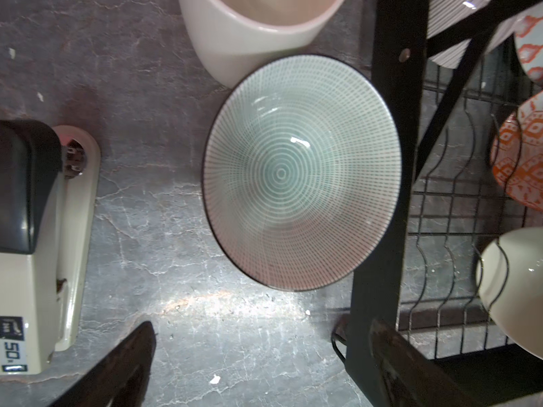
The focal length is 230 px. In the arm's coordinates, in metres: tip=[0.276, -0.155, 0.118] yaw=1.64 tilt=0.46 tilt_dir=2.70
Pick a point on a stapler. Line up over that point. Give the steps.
Stapler: pixel (33, 164)
Spot straight below the gripper: (230, 255)
Gap right in the picture ~ -0.106 m
Gap up in the picture ~ 0.067 m
Picture right, in the arm's axes = (cos(yaw), sin(yaw)) = (cos(1.64), sin(1.64)) = (-0.069, 0.998)
Picture up, in the arm's axes = (-sin(yaw), cos(yaw)) = (-0.998, -0.069)
Move = gap right * picture right + gap up * picture up = -0.106 * (-0.069, 0.998) + 0.067 * (-0.998, -0.069) = (-0.060, -0.110) m
Goal = tip + move = (0.276, -0.155) + (-0.060, -0.110) = (0.216, -0.265) m
Length of the move = sqrt((-0.060)**2 + (-0.110)**2) = 0.125 m
Lined up to begin with (within 0.02 m)? 0.125 >= 0.02, so no
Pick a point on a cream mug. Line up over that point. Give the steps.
Cream mug: pixel (241, 33)
Spot straight below the gripper: (230, 255)
Gap right in the picture ~ -0.005 m (as if seen from straight overhead; perspective puts the point's pixel right of the landing spot)
Gap up in the picture ~ 0.118 m
Picture right, in the arm's axes = (cos(yaw), sin(yaw)) = (cos(1.64), sin(1.64)) = (-0.069, 0.998)
Picture up, in the arm's axes = (-sin(yaw), cos(yaw)) = (-0.998, -0.069)
Move = gap right * picture right + gap up * picture up = -0.005 * (-0.069, 0.998) + 0.118 * (-0.998, -0.069) = (-0.117, -0.013) m
Goal = tip + move = (0.276, -0.155) + (-0.117, -0.013) = (0.159, -0.168) m
Length of the move = sqrt((-0.117)**2 + (-0.013)**2) = 0.118 m
Lined up to begin with (within 0.02 m)? 0.118 >= 0.02, so no
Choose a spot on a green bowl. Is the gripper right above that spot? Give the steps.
Green bowl: pixel (302, 170)
Spot straight below the gripper: (230, 255)
Gap right in the picture ~ 0.050 m
Gap up in the picture ~ 0.068 m
Picture right, in the arm's axes = (cos(yaw), sin(yaw)) = (cos(1.64), sin(1.64)) = (-0.069, 0.998)
Picture up, in the arm's axes = (-sin(yaw), cos(yaw)) = (-0.998, -0.069)
Move = gap right * picture right + gap up * picture up = 0.050 * (-0.069, 0.998) + 0.068 * (-0.998, -0.069) = (-0.071, 0.045) m
Goal = tip + move = (0.276, -0.155) + (-0.071, 0.045) = (0.205, -0.110) m
Length of the move = sqrt((-0.071)**2 + 0.045**2) = 0.084 m
Lined up (within 0.02 m)? 0.084 >= 0.02, so no
